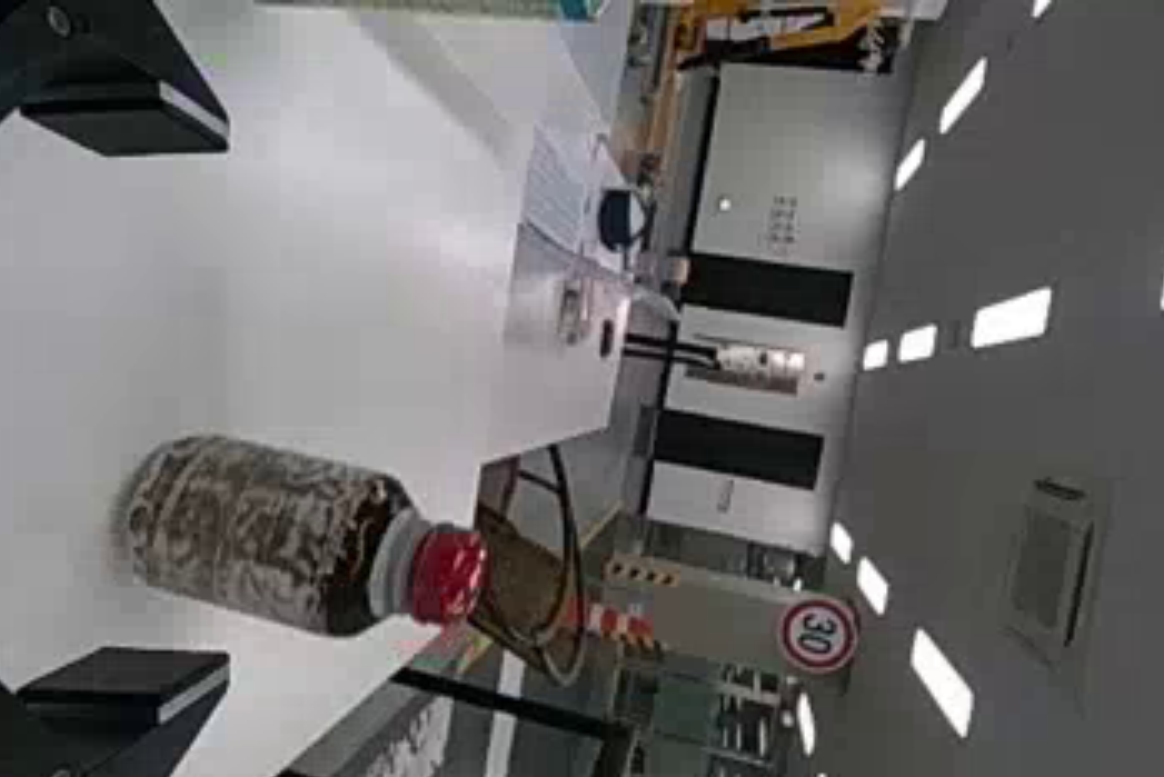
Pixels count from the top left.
How much does the bottle @ (281, 535) measure along its longest side? Measure in cm. Answer: around 13.7 centimetres
Looking at the bottle @ (281, 535), how wide is it? Measure in cm. Answer: around 5.9 centimetres
What's the depth to the bottle @ (281, 535)? Measure in cm. Answer: around 25.6 centimetres
